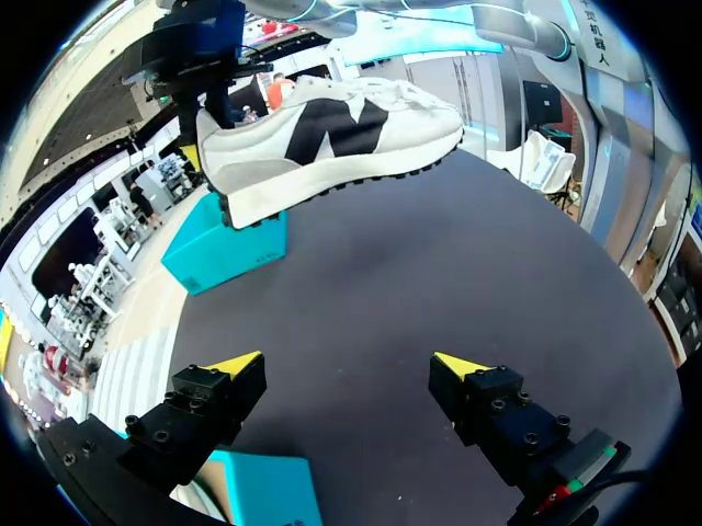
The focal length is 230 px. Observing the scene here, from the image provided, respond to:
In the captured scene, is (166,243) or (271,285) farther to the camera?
(166,243)

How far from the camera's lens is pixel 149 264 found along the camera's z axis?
10.091ft

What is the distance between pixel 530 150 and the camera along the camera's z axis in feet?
3.460

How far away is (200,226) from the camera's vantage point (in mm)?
645

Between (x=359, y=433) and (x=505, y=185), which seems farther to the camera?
(x=505, y=185)

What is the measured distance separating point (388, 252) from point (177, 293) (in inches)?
100.95

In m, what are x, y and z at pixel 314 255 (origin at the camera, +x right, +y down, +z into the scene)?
(-0.072, -0.027, 0.482)

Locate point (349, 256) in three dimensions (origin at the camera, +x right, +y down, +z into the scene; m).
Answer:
(0.001, -0.023, 0.450)

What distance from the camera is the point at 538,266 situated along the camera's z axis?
0.986ft

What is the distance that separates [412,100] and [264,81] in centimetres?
774.0

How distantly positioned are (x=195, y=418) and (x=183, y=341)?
51.5 centimetres

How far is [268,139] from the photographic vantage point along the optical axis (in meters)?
0.157

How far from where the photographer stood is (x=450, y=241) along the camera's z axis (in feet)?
1.316

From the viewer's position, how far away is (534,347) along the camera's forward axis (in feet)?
0.735

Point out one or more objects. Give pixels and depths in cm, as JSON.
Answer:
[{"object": "sneaker", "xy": [329, 137], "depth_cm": 16.9}]

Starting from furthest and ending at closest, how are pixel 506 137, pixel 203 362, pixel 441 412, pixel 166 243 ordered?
pixel 166 243, pixel 506 137, pixel 203 362, pixel 441 412

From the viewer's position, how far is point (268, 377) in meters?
0.315

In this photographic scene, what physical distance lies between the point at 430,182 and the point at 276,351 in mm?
537
